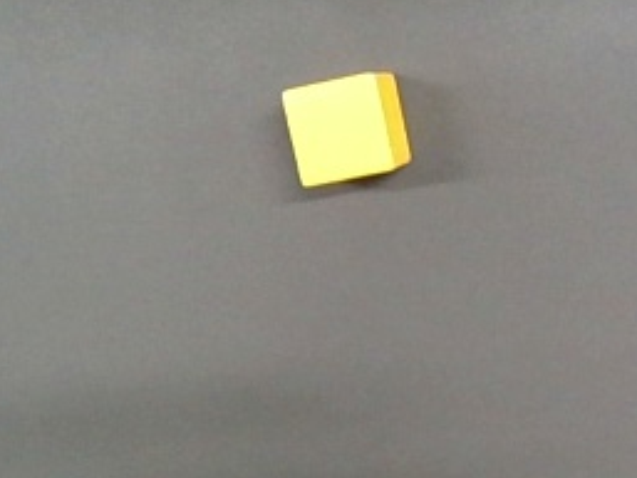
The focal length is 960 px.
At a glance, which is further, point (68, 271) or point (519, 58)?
point (68, 271)

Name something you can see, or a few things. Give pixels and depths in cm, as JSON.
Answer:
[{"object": "block", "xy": [340, 132], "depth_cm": 48.9}]

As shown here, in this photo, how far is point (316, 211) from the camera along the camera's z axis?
0.547 m

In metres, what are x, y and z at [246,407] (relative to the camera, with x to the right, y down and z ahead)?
(-0.041, 0.099, 0.570)

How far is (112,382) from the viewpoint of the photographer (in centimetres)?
58.1

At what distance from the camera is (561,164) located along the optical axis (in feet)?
1.706

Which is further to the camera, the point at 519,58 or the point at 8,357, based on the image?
the point at 8,357

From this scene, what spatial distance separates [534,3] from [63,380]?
34.6 centimetres

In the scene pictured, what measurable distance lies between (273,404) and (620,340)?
0.672ft

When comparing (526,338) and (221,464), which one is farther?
(221,464)

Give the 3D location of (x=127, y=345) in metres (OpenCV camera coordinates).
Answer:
(-0.109, 0.063, 0.577)

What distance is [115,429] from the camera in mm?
586

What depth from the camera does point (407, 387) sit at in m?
0.552

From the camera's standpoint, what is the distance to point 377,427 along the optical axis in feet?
1.832

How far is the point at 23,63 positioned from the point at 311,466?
11.04 inches

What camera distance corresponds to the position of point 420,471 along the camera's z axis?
558mm

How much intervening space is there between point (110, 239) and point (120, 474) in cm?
14.2

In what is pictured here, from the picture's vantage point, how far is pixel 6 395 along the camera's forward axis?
0.594 meters
